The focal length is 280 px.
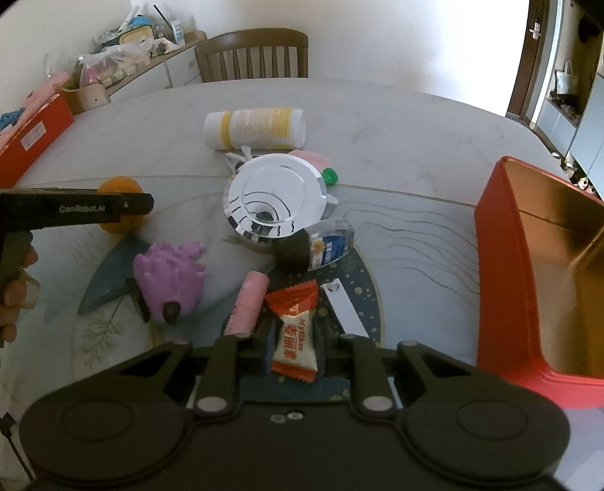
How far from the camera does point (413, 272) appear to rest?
0.190 meters

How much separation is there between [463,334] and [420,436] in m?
0.149

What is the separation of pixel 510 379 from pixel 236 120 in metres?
0.310

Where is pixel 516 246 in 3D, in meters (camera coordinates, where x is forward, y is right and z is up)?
(0.131, 0.133, 0.007)

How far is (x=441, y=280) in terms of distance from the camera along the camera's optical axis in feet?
0.605

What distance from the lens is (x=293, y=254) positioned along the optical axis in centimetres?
17.5

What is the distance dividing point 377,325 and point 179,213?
0.196m

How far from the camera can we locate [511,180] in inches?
7.30

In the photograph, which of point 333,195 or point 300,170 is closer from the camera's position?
point 300,170

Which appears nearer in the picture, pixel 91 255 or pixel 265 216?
pixel 265 216

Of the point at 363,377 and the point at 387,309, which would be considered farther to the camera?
the point at 387,309

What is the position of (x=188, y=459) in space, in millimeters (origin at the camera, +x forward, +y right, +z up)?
(37, -19, -35)

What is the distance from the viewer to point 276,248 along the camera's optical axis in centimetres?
18.4

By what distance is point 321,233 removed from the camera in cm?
17.2

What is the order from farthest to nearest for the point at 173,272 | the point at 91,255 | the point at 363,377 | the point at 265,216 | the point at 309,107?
the point at 309,107 → the point at 91,255 → the point at 265,216 → the point at 173,272 → the point at 363,377

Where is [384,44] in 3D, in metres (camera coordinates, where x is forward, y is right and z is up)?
(0.777, 0.324, 0.789)

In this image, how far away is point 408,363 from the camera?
0.256ft

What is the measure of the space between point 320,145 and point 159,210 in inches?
7.17

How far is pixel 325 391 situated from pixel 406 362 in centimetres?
8.1

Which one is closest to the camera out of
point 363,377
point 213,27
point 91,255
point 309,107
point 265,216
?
point 363,377

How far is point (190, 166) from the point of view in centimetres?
28.6

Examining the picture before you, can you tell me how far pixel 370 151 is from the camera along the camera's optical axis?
27.9cm

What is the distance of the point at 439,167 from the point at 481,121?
19.8 centimetres
